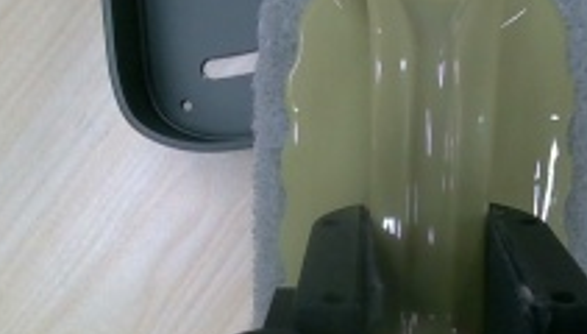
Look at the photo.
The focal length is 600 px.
Looking at this photo, what's the depth of the spot at (243, 15)? Give it in inches. No need to be exact. Leave out the unit.
=> 10
How far is the spot at (12, 162) from where the picture was taken? Give it in inches. No need to be exact. Leave out the unit.
=> 10
Estimate depth: the spot at (109, 182). Give it in inches. No need to be exact. Leave out the unit.
=> 10
Give the depth of the spot at (59, 276) relative to the camera. Give it in inches. No need to be exact. Leave out the unit.
=> 10
Depth estimate for the spot at (20, 23), please. Give it in inches. No need to be exact. Leave out the unit.
=> 10
